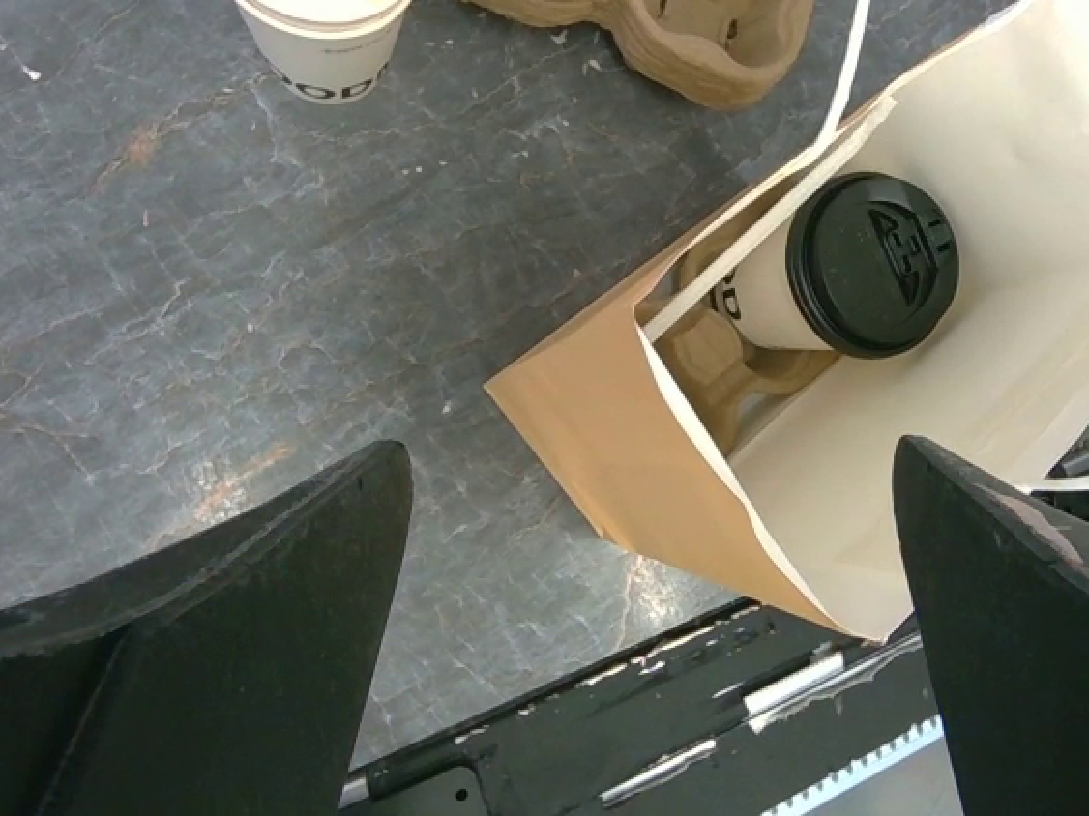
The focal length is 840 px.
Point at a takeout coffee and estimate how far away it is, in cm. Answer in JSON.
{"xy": [842, 285], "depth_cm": 38.3}
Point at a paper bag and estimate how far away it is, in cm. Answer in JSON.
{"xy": [1047, 128], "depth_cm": 32.7}
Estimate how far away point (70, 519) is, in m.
0.39
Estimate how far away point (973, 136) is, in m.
0.35
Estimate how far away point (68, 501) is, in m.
0.39
